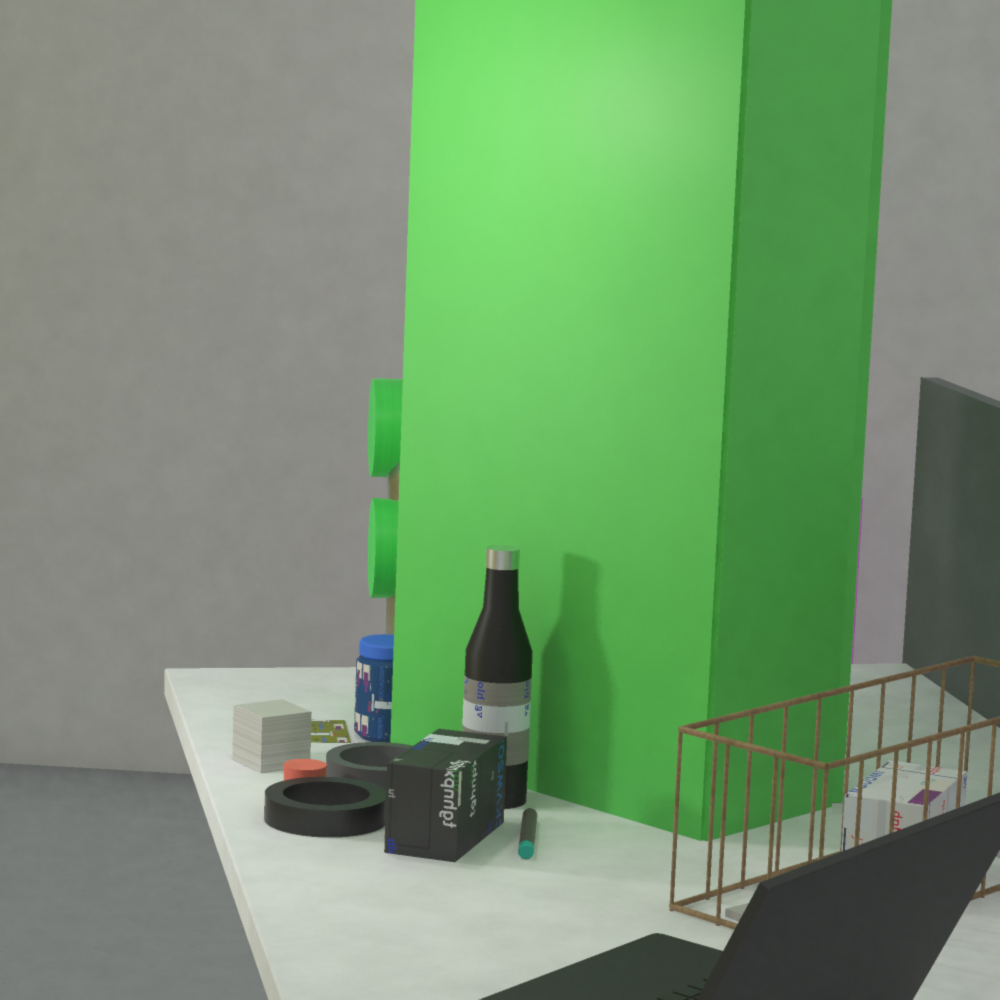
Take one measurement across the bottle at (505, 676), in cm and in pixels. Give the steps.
True size ~ 5.9 cm
Edges: (464, 675), (531, 677)
Size in the image = sqrt((531 - 464)**2 + (677 - 675)**2) = 67 px
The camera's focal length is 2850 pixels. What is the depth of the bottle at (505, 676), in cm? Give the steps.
Depth = focal length * true size / size in the image = 2850 * 5.9 / 67 = 251.0 cm
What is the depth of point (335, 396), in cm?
588.1
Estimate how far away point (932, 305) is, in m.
5.76
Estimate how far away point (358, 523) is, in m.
5.92
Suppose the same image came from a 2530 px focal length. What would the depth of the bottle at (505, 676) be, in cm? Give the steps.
Depth = focal length * true size / size in the image = 2530 * 5.9 / 67 = 222.8 cm
